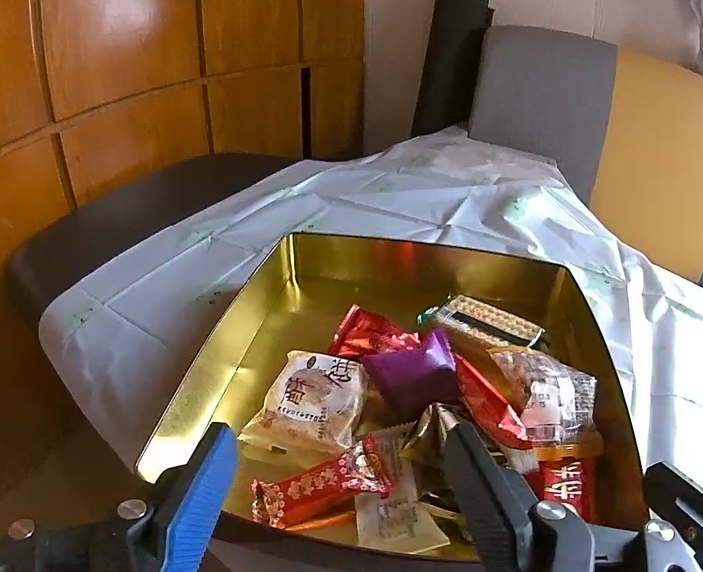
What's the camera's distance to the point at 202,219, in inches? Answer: approximately 21.2 inches
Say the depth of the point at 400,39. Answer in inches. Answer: approximately 50.5 inches
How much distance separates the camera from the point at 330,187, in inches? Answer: approximately 24.1 inches
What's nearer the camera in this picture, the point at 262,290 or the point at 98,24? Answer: the point at 262,290
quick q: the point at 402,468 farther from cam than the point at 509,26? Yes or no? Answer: no
